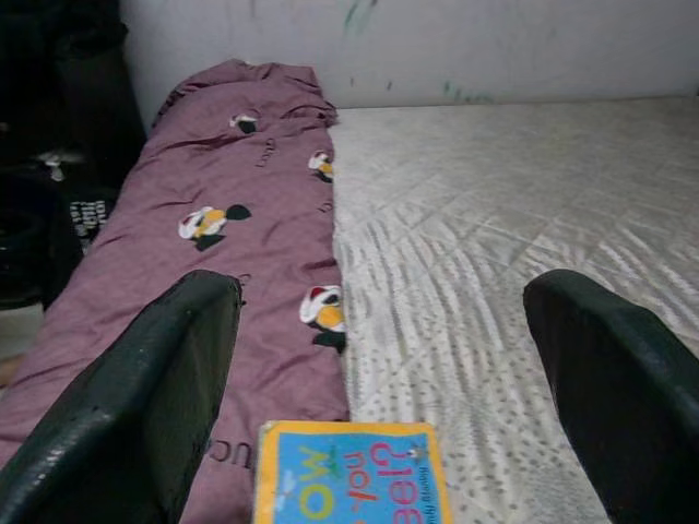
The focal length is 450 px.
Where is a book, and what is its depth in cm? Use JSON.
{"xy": [350, 474], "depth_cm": 43.1}
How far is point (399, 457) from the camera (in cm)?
45.0
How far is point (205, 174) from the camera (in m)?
0.96
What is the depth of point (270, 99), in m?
1.20
